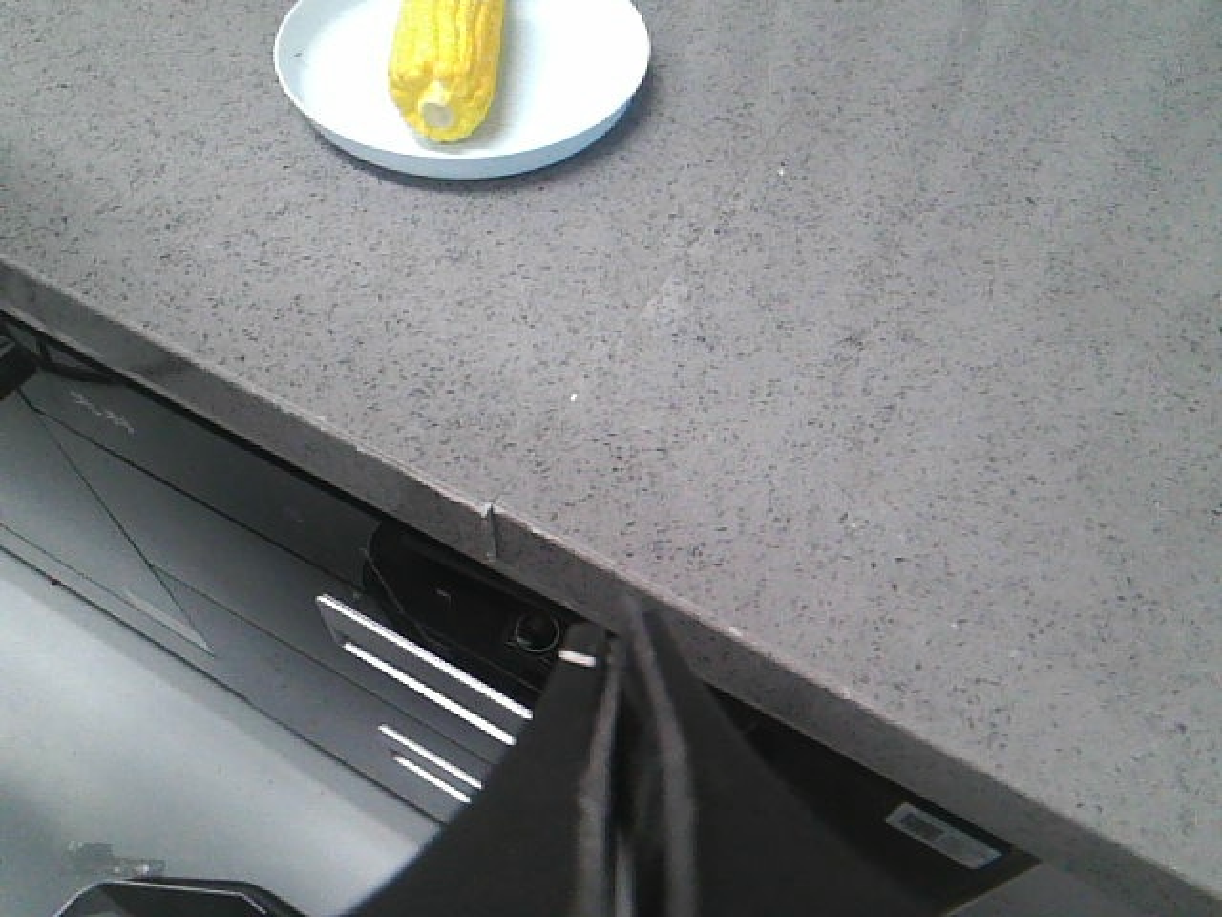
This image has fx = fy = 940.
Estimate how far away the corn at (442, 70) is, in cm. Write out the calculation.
Real size: about 4.8 cm
Edge pixels: (390, 70), (497, 70)
Apparent size = 497 - 390 = 107 px
Distance = focal length * real size / apparent size = 940 * 4.8 / 107 = 42.2 cm
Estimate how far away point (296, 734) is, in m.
1.150
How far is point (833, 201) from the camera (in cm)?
44.2
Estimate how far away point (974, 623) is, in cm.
31.7
